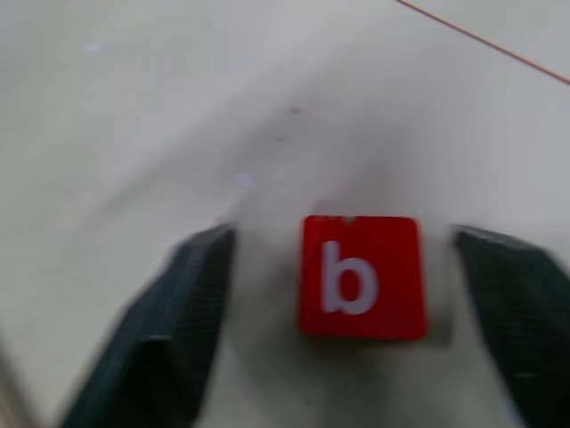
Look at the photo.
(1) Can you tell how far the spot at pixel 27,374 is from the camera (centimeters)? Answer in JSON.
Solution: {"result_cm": 9.4}
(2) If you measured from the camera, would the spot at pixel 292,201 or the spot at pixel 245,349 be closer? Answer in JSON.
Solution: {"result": "spot at pixel 245,349"}
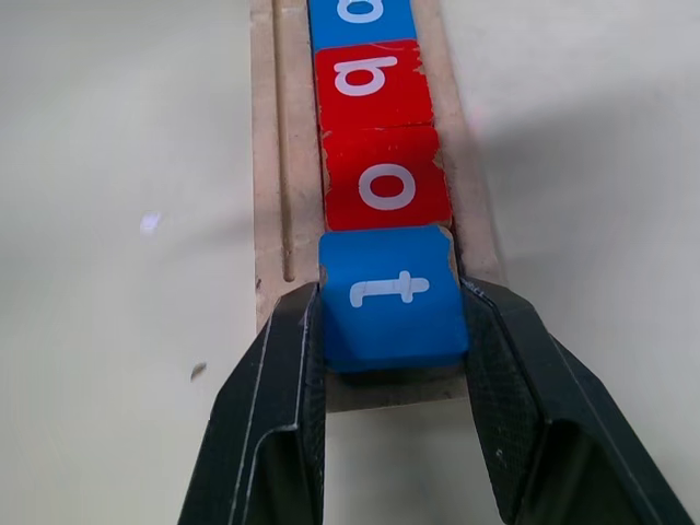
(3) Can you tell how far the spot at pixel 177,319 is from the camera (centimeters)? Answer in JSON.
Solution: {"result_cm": 10.5}
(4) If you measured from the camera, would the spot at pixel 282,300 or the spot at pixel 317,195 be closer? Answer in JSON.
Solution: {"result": "spot at pixel 282,300"}
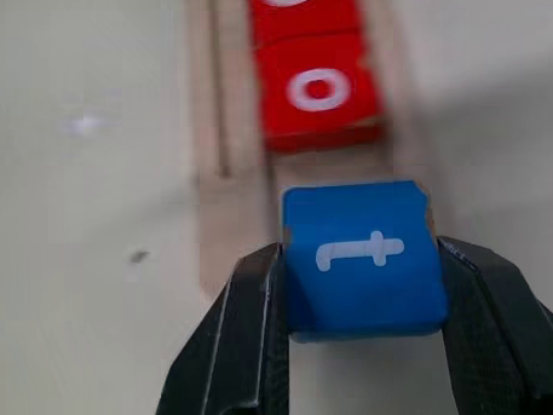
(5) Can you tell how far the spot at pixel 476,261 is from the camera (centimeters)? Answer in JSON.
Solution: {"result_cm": 7.7}
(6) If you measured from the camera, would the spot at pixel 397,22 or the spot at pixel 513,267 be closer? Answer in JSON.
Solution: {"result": "spot at pixel 513,267"}
